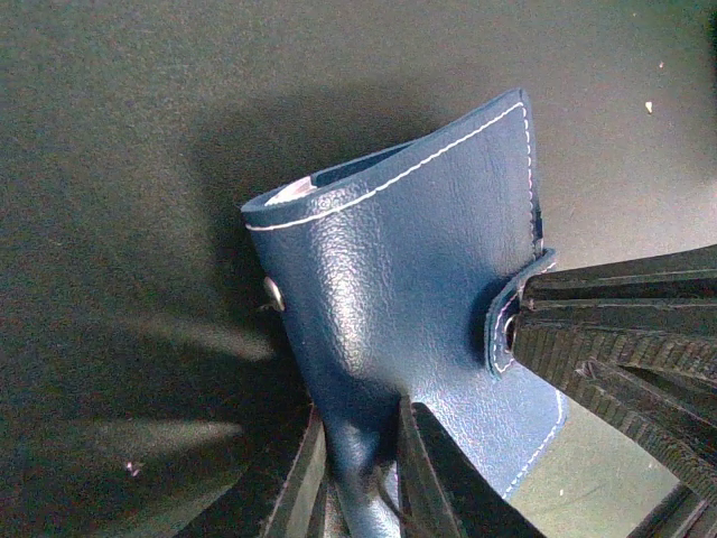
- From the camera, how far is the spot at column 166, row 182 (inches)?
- 2.9in.
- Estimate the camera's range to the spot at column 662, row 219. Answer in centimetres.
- 20.3cm.
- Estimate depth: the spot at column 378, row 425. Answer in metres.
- 0.089m.
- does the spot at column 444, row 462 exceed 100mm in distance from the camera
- No.
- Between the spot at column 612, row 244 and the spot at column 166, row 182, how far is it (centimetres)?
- 16.9cm.
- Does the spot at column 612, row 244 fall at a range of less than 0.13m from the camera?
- No.
